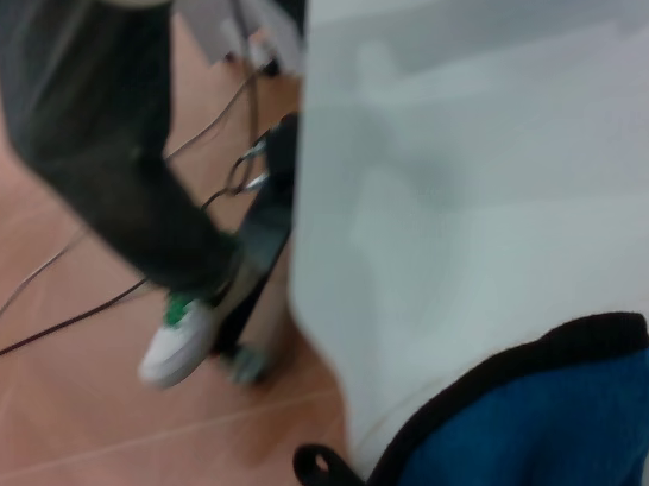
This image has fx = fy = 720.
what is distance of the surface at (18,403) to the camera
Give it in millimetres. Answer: Its depth is about 1348 millimetres.
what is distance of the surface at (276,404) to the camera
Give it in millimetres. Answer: Its depth is about 1136 millimetres.
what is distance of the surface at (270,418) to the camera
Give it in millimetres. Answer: Its depth is about 1126 millimetres.
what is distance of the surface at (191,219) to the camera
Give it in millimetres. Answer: Its depth is about 1044 millimetres.
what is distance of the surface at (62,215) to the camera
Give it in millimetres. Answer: Its depth is about 1620 millimetres.
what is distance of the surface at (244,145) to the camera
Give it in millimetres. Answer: Its depth is about 1521 millimetres.
